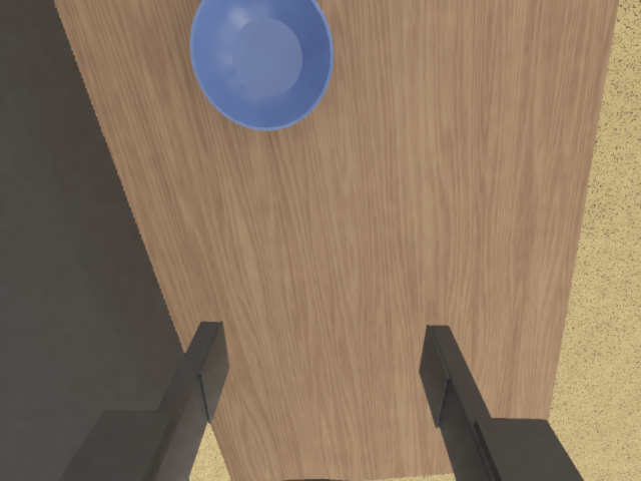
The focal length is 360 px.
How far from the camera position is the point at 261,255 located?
0.46 meters

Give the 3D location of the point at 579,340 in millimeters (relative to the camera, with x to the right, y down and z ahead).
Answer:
(1076, 414, 1493)

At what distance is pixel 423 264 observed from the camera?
46.7 cm

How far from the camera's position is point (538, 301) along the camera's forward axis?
0.49 m

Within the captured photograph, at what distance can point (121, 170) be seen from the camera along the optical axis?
0.42 meters

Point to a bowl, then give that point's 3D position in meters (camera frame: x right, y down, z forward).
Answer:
(261,59), at (-0.060, -0.185, 0.368)

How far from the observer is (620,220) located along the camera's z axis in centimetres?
127.8

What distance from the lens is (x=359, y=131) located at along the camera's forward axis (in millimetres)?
400

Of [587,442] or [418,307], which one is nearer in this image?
[418,307]

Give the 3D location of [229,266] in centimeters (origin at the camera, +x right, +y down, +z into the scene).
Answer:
(-11.9, 3.3, 47.0)

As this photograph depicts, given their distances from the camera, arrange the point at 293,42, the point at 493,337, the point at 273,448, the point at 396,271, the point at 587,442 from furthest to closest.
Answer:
the point at 587,442, the point at 273,448, the point at 493,337, the point at 396,271, the point at 293,42

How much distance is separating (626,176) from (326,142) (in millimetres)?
1312

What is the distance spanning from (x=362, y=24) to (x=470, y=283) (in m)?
0.34

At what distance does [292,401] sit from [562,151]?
502 millimetres

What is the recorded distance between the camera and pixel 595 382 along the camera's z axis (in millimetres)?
1586

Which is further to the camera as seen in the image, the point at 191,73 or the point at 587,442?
the point at 587,442

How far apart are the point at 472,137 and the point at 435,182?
0.204ft

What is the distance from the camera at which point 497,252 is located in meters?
0.46
